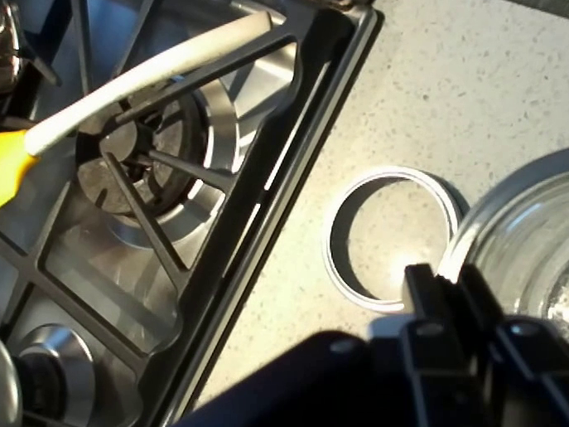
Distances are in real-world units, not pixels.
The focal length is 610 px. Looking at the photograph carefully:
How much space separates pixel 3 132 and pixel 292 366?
1.575 feet

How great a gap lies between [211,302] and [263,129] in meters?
0.118

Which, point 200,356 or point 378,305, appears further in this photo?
point 200,356

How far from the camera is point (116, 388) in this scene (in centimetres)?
49.2

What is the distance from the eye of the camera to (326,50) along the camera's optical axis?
15.13 inches

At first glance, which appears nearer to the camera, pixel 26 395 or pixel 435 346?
pixel 435 346

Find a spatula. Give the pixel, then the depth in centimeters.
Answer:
(100, 107), 44.9 centimeters

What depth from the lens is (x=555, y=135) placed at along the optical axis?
32.8 centimetres

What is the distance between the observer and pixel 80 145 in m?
0.511

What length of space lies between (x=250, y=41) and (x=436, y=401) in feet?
1.101

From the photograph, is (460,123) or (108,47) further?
(108,47)

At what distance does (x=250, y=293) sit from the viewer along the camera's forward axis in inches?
16.26

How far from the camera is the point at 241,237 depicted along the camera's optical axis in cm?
40.0

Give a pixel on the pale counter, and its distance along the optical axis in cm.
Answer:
(564, 63), 33.2 cm

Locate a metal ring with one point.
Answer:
(330, 245)

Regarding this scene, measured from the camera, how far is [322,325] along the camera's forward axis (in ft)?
1.252

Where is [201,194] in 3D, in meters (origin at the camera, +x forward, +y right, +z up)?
(0.476, -0.063, 0.014)

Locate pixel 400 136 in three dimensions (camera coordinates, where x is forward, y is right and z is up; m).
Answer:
(0.376, 0.072, 0.048)

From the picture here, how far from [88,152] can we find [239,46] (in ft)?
0.563

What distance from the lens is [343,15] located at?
0.387 metres
